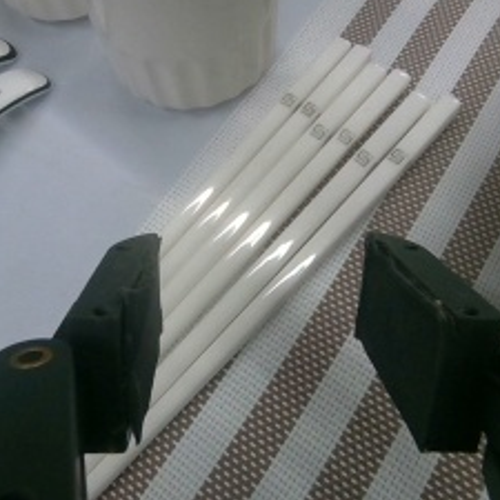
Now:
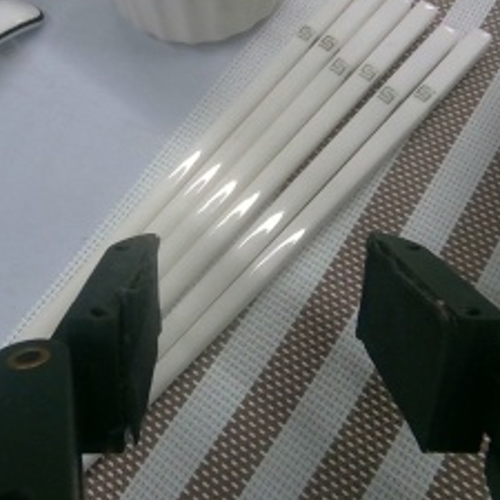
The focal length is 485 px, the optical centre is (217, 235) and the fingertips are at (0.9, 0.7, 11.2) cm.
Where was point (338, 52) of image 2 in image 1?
[319, 117]
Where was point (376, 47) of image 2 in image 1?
[354, 113]
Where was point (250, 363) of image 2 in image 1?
[250, 396]
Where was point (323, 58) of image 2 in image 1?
[304, 124]
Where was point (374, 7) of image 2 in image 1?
[352, 75]
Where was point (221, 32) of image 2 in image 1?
[210, 99]
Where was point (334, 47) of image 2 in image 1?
[315, 113]
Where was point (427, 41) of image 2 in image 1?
[402, 105]
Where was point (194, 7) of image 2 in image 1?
[184, 77]
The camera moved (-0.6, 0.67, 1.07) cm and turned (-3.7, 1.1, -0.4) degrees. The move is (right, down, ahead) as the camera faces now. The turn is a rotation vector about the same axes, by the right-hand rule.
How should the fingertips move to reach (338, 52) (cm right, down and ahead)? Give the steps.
Same point in image 1: (319, 117)
Lens distortion: small
With the camera's turn undone = (319, 117) rotated by (3.7, -1.1, 0.4) degrees = (312, 84)
Parallax in y = 84 - 52 = 32 px
Pixels from centre = 84 - 235 = -151 px
Depth = (focal length * move down - pixels from centre * move ahead) / parallax = (485 * 0.67 - (-151) * 1.07) / 32 = (324.95 - (-161.57)) / 32 = 486.52 / 32 = 15.2 cm
Right of the camera = (x - centre x) * depth / focal length = (338 - 217) * 15.2 / 485 = 3.8 cm
Down from the camera = (y - centre y) * depth / focal length = (52 - 235) * 15.2 / 485 = -5.7 cm
Offset = (right, down, depth) - fingertips = (3.8, -5.7, 15.2) - (0.9, 0.7, 11.2) = (2.9, -6.4, 4.0) cm
If I closed now, would that point be between the fingertips? no
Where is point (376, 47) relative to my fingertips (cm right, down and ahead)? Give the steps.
Same point in image 1: (354, 113)
Lens distortion: small
With the camera's turn undone = (354, 113) rotated by (3.7, -1.1, 0.4) degrees = (347, 81)
Parallax in y = 81 - 47 = 34 px
Pixels from centre = 81 - 235 = -154 px
Depth = (focal length * move down - pixels from centre * move ahead) / parallax = (485 * 0.67 - (-154) * 1.07) / 34 = (324.95 - (-164.78)) / 34 = 489.73 / 34 = 14.4 cm
Right of the camera = (x - centre x) * depth / focal length = (376 - 217) * 14.4 / 485 = 4.7 cm
Down from the camera = (y - centre y) * depth / focal length = (47 - 235) * 14.4 / 485 = -5.6 cm
Offset = (right, down, depth) - fingertips = (4.7, -5.6, 14.4) - (0.9, 0.7, 11.2) = (3.8, -6.3, 3.2) cm
If I closed now, would that point be between the fingertips? no
